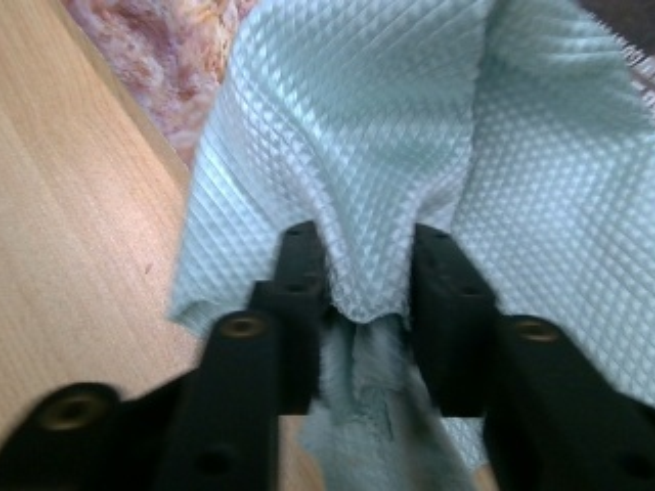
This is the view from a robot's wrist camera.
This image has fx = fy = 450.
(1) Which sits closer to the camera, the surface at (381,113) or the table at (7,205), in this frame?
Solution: the surface at (381,113)
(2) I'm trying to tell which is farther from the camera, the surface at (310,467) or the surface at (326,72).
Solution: the surface at (310,467)
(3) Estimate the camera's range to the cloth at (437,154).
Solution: 0.103 metres
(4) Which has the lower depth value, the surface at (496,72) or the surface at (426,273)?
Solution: the surface at (426,273)
